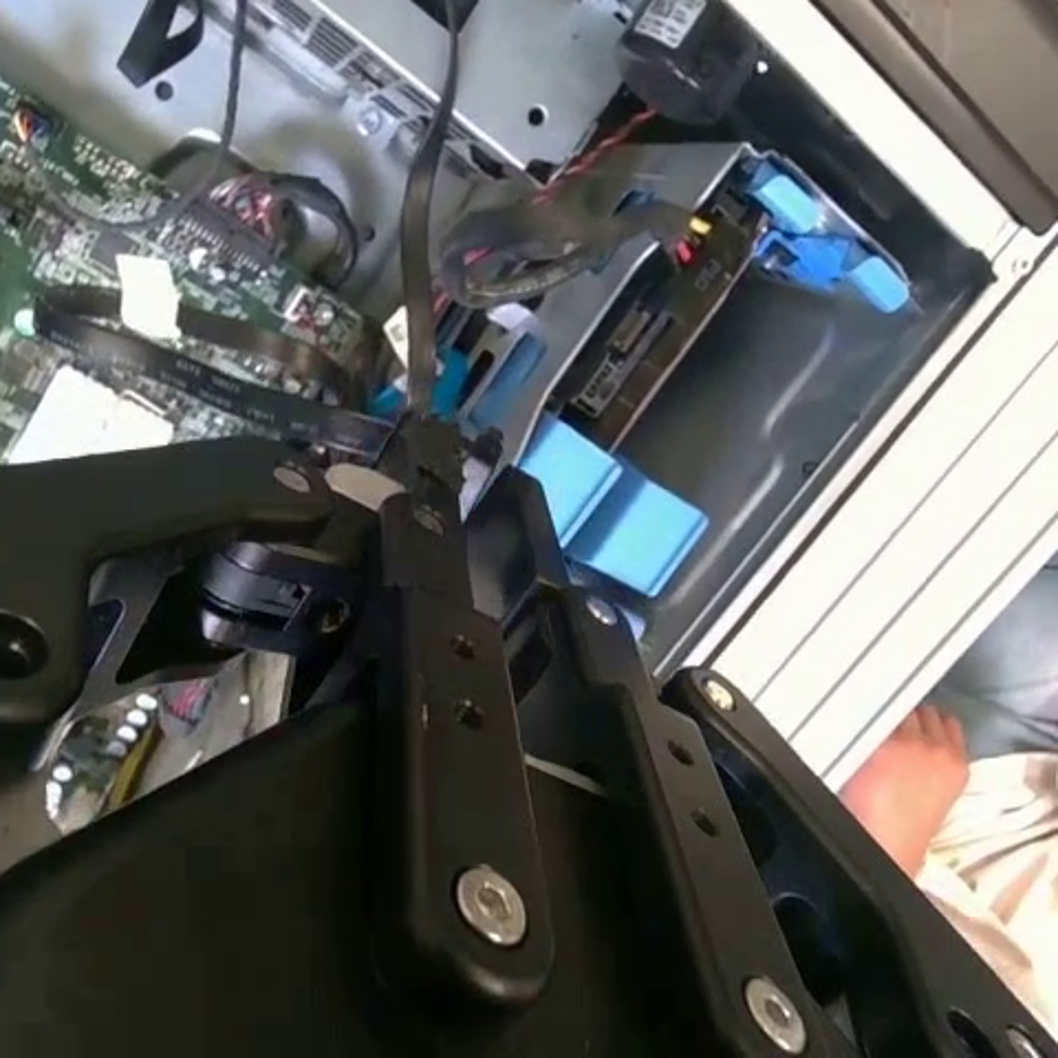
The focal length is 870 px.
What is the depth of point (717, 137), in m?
0.21
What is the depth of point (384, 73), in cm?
23.6
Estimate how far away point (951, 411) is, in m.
0.42
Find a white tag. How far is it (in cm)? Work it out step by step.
Location: (150, 298)
Endpoints: (122, 298), (179, 298)
Apparent size = 179 − 122 = 57 px
True size ≈ 1.3 cm
Depth = focal length × true size / apparent size = 870 × 1.3 / 57 = 19.8 cm
